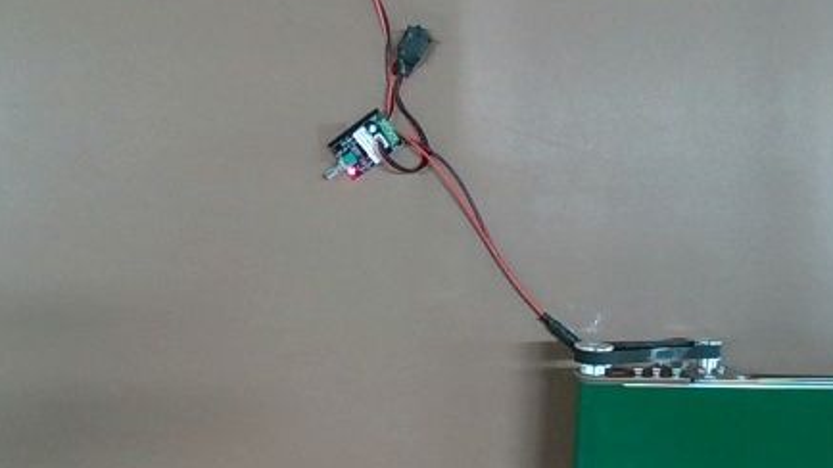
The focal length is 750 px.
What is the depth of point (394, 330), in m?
0.610
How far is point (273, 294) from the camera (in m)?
0.606
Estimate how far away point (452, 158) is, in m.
0.597
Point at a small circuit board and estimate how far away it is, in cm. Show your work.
Pixel: (371, 139)
Edge pixels: (325, 174), (390, 126)
Span in the image = sqrt((390 - 325)^2 + (174 - 126)^2) = 81 px
Physical span ≈ 6.4 cm
Distance from the camera = focal length * physical span / span in the image = 750 * 6.4 / 81 = 59.3 cm
